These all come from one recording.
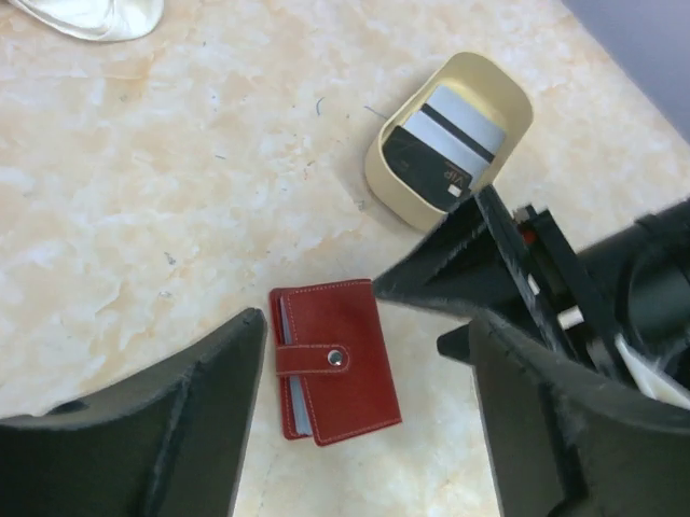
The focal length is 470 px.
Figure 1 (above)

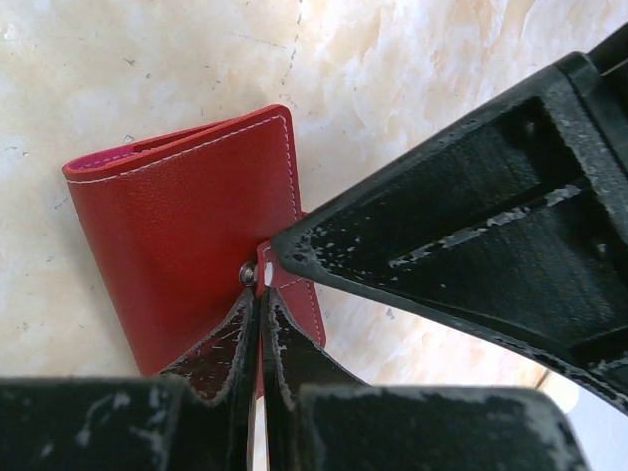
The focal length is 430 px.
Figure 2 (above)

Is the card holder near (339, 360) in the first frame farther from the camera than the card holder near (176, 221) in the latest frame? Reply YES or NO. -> YES
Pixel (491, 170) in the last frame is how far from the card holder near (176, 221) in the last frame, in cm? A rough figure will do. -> 8
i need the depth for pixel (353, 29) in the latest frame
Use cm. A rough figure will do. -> 18
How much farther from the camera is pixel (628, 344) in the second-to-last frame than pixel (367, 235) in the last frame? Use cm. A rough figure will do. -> 6
